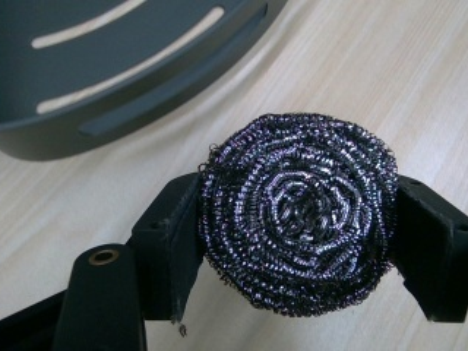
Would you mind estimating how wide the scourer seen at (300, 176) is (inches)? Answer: I'd estimate 2.1 inches.
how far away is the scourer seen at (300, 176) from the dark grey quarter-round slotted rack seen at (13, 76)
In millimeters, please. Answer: Somewhere around 176 millimeters.
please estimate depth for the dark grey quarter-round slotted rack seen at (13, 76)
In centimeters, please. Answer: Somewhere near 17.0 centimeters.
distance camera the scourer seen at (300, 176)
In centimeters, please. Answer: The camera is 8.5 centimeters from the scourer seen at (300, 176).
